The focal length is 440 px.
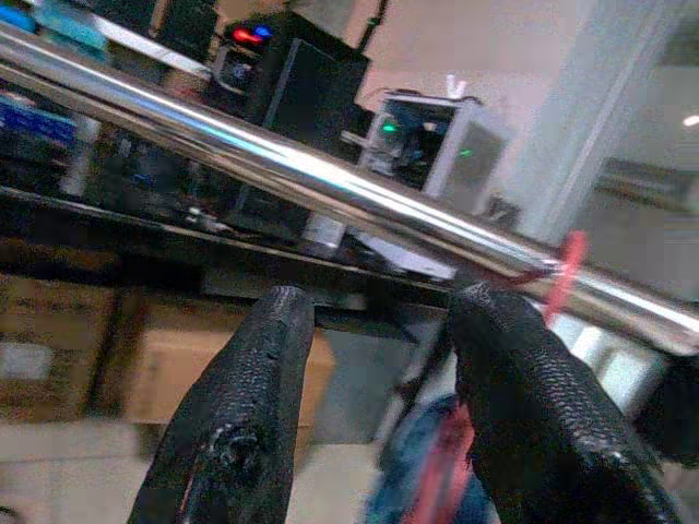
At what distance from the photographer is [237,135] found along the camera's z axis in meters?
0.178

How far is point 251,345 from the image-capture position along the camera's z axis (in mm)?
72

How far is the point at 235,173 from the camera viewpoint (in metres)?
0.187

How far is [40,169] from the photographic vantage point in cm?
85.2

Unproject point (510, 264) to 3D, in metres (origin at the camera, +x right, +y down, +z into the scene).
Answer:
(0.062, 0.003, 0.170)

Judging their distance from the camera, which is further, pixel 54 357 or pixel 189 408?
pixel 54 357

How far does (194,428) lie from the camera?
61mm

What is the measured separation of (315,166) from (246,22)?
107.9cm

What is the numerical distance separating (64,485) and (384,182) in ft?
3.732

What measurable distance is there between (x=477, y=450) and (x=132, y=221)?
33.63 inches

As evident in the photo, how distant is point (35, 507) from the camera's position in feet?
2.962

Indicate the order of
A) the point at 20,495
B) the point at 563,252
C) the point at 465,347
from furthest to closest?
1. the point at 20,495
2. the point at 563,252
3. the point at 465,347

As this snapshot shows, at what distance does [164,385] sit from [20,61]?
0.874 metres

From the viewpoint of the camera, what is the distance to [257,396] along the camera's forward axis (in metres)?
0.064

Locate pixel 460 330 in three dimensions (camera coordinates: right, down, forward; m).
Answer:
(0.024, 0.016, 0.093)

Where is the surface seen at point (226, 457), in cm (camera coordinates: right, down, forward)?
(-1.6, 2.6, 5.8)

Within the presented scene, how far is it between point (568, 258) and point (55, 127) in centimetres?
116.8

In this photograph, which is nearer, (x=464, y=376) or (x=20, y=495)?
(x=464, y=376)

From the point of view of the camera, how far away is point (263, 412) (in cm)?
6.3

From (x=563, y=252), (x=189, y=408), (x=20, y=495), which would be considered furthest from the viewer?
(x=20, y=495)

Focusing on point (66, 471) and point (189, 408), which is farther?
point (66, 471)

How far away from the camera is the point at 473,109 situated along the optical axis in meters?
1.051

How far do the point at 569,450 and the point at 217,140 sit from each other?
163mm
